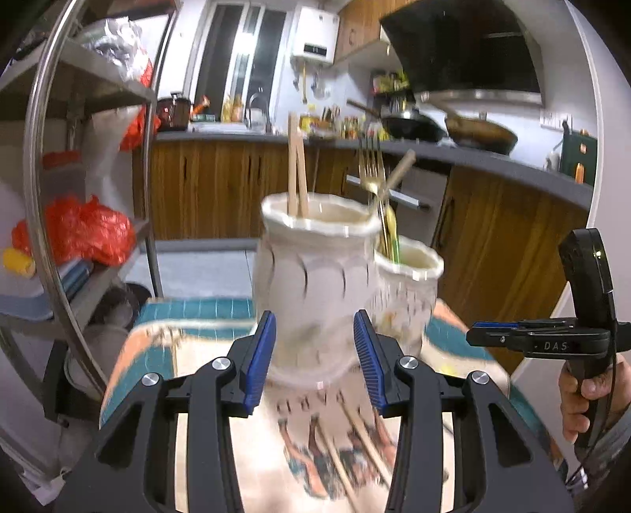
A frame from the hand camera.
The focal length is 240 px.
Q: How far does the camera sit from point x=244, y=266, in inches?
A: 56.4 in
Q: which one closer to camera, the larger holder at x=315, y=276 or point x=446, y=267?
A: the larger holder at x=315, y=276
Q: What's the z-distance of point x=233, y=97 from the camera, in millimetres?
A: 1666 mm
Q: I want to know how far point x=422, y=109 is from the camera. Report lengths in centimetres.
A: 123.6 cm
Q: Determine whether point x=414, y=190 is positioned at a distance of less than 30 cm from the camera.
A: no
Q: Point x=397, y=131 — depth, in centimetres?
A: 103.1 cm
